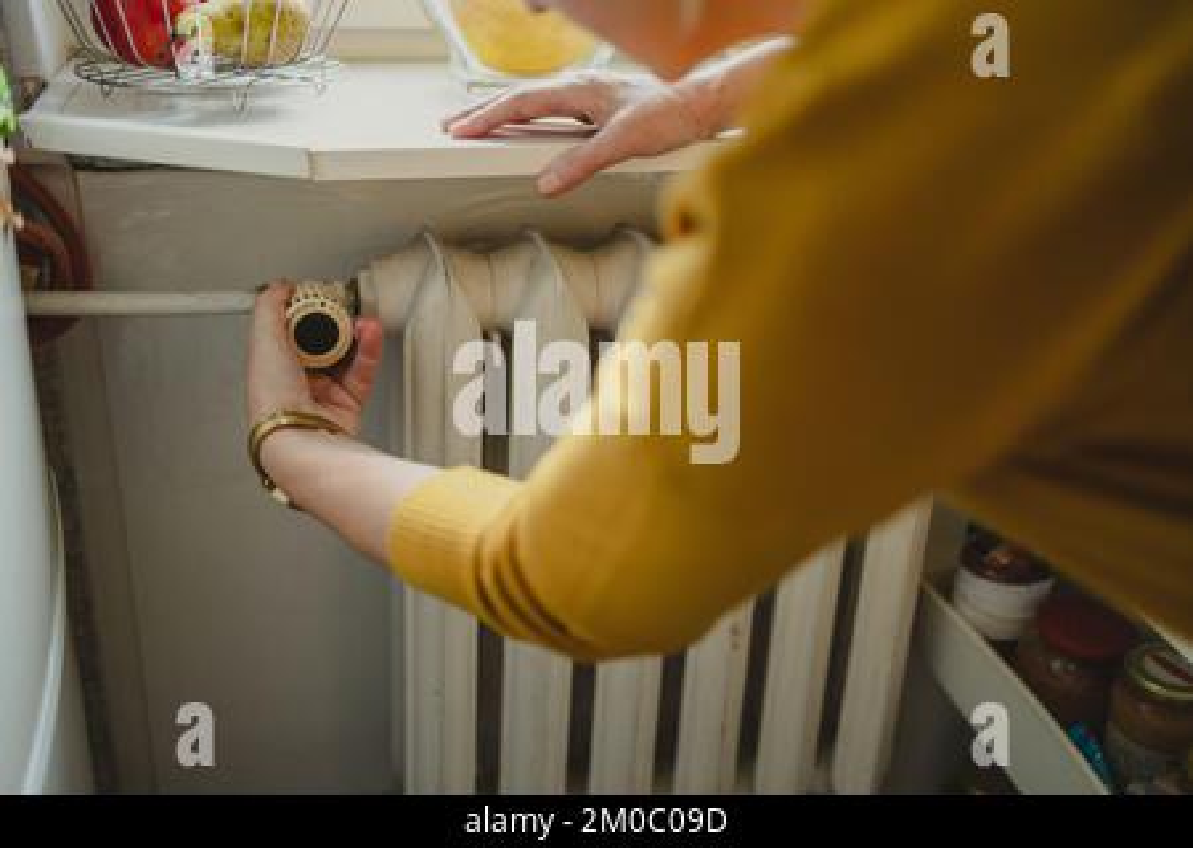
the gold bangle bracelet at pixel x=271, y=430 distance to camera (meters) ... 1.40
the jar lid at pixel x=1085, y=629 z-depth (meters) ... 1.79
estimated 3D distance, the vertical pipe at pixel x=526, y=661 to the gold bangle bracelet at pixel x=271, y=430 (meters) ... 0.46
range the jar lid at pixel x=1085, y=629 to pixel x=507, y=213 (meters) ... 0.69
depth reading for the vertical pipe at pixel x=526, y=661 (meters) ... 1.77
